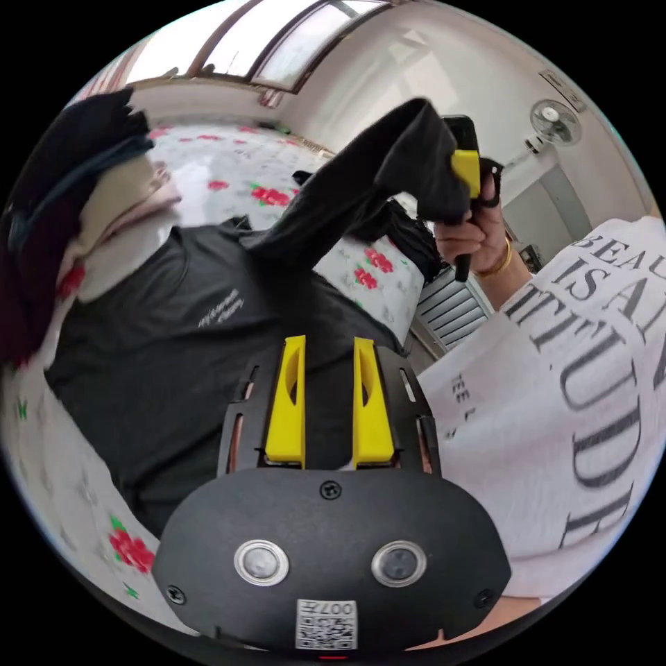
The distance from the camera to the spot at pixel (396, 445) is 63 mm.
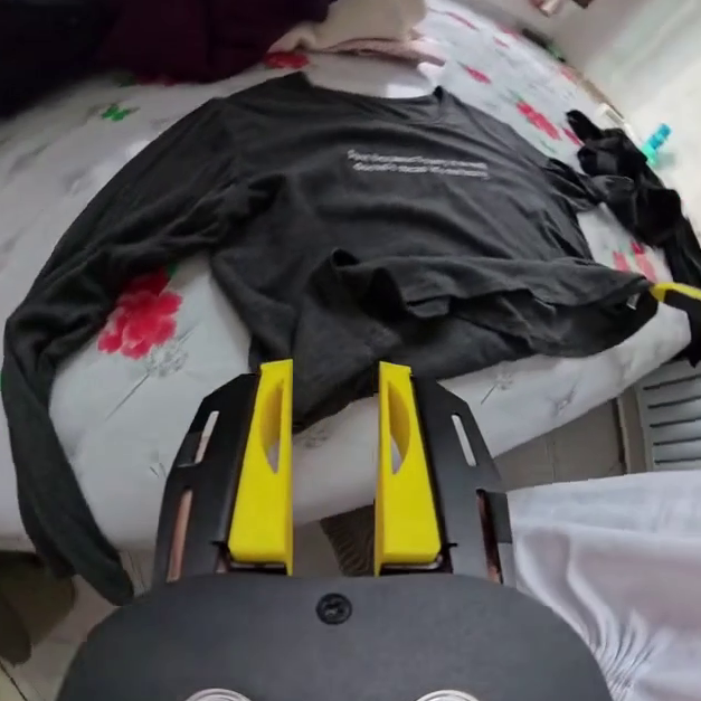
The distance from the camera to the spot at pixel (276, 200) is 263 mm.
